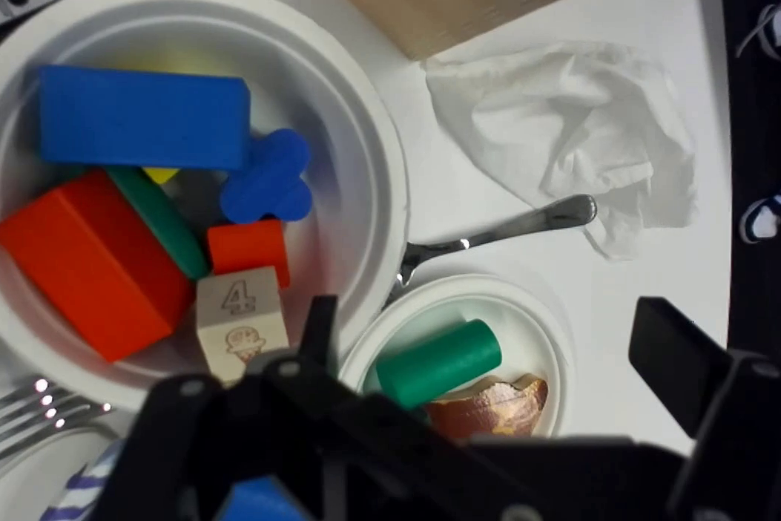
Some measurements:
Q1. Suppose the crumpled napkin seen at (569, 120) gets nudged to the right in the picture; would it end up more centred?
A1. no

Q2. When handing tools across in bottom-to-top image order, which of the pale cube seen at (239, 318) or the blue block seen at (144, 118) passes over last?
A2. the blue block

